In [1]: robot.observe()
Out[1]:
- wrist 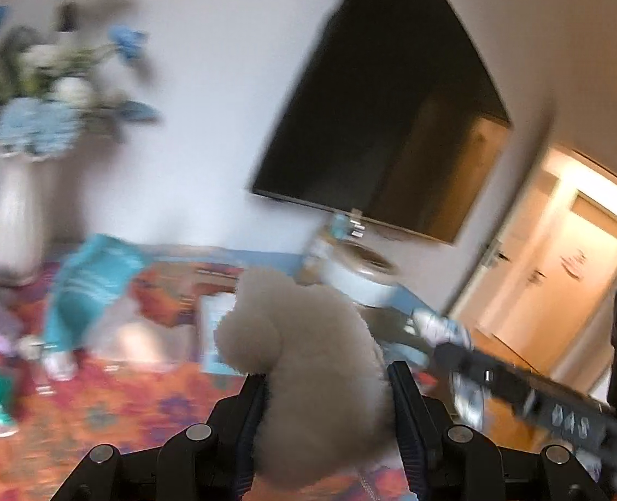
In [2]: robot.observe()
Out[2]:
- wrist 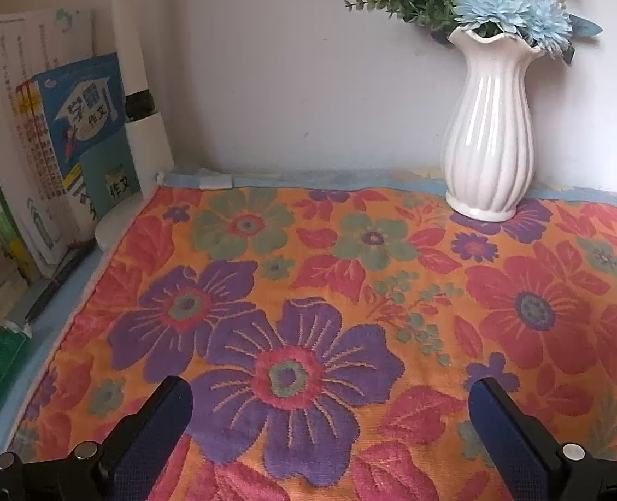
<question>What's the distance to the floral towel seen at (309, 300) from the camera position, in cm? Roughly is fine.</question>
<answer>Looks like 22 cm.</answer>
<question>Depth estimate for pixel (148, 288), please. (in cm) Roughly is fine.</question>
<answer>Roughly 24 cm.</answer>
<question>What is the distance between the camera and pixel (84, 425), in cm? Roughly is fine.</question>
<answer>I'd estimate 14 cm.</answer>
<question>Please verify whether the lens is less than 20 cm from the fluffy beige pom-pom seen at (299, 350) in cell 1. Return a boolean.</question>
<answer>True</answer>
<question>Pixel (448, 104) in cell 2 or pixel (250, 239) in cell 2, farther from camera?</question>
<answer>Probably pixel (448, 104) in cell 2.</answer>
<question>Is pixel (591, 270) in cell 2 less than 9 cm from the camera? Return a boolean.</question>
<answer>False</answer>
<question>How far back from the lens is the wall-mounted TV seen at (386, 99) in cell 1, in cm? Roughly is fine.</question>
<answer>It's about 59 cm away.</answer>
